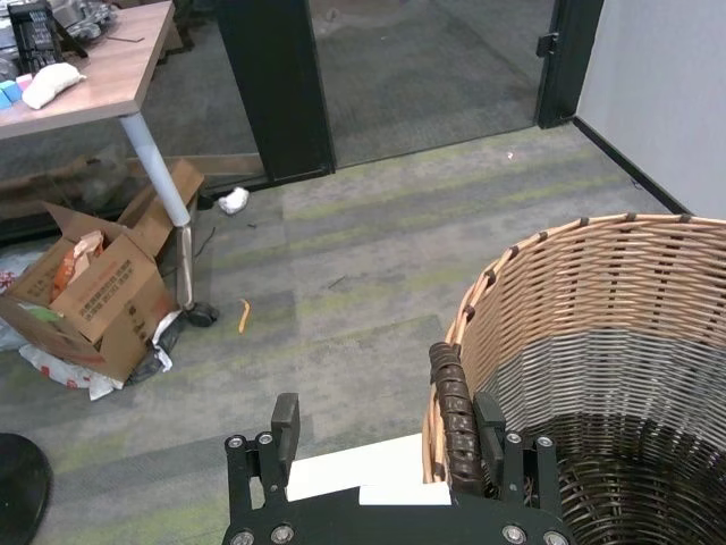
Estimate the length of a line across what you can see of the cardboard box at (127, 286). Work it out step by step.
True size ≈ 38.1 cm
Edges: (50, 248), (172, 309)
Size in pixels = √((172 - 50)² + (309 - 248)²) = 136 px
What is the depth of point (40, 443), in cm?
118.6
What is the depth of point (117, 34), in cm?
110.9
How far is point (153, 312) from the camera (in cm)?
130.6
